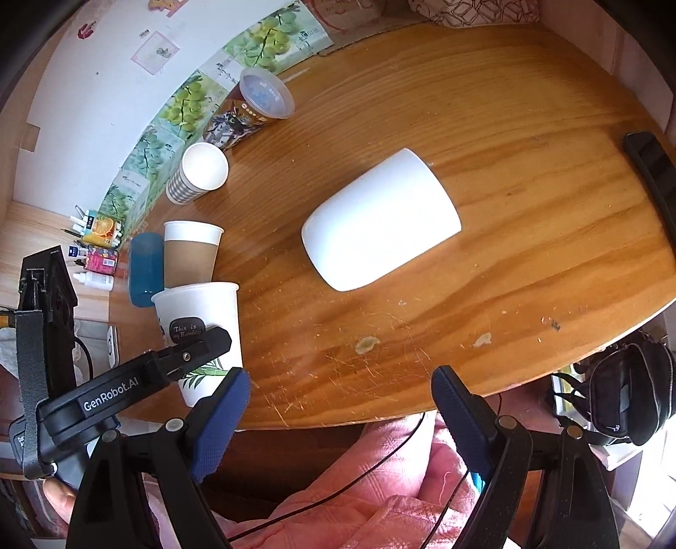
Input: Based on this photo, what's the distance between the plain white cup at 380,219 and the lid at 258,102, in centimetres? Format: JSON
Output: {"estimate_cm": 23.5}
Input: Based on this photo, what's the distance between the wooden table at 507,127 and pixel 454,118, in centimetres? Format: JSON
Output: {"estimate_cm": 4.9}
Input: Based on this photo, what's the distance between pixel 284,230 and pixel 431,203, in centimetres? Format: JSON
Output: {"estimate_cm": 14.9}
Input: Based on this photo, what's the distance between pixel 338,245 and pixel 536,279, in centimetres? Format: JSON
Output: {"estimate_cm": 13.4}
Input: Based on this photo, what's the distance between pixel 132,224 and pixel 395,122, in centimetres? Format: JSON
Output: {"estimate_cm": 64.5}
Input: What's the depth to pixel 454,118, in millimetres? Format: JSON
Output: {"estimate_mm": 176}
